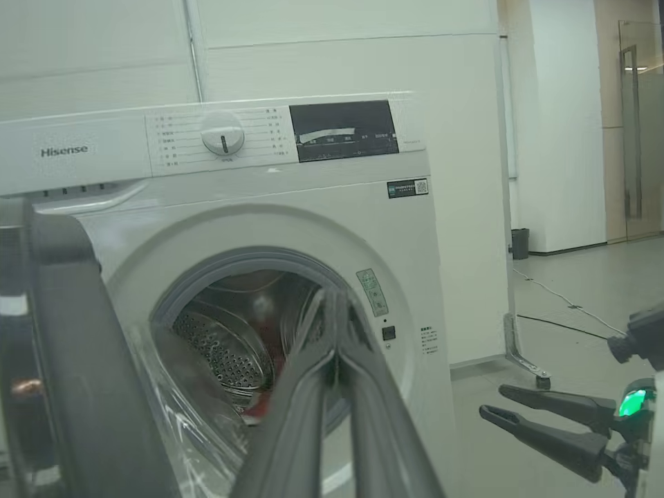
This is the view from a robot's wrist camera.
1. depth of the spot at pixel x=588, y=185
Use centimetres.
Estimated at 308.7 centimetres.
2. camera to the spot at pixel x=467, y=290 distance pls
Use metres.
1.173 metres, roughly.
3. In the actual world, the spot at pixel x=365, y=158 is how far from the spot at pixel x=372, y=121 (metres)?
Estimated: 0.054 metres.
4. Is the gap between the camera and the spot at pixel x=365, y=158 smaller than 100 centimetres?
Yes
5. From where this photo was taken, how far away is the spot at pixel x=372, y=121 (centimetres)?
I'd say 48.7 centimetres.
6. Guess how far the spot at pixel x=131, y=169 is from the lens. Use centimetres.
Roughly 43.6 centimetres.
